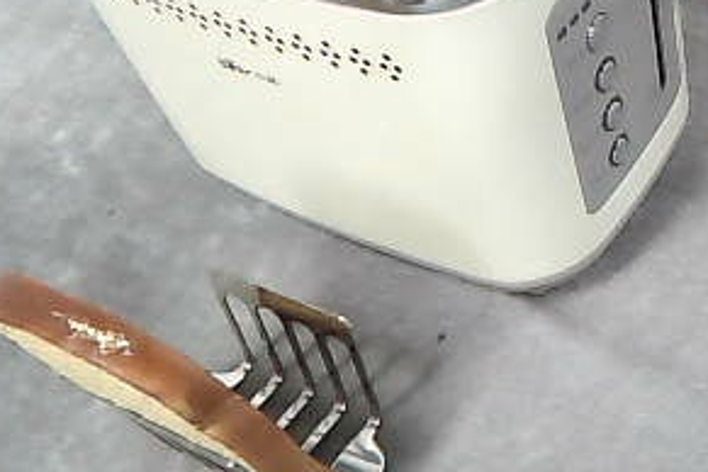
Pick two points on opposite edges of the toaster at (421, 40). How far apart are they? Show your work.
Real size ≈ 24.3 cm
Endpoints: (118, 40), (682, 40)
Apparent size = 682 − 118 = 564 px
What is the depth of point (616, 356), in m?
0.473
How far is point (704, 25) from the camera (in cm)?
56.7
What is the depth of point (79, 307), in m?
0.359
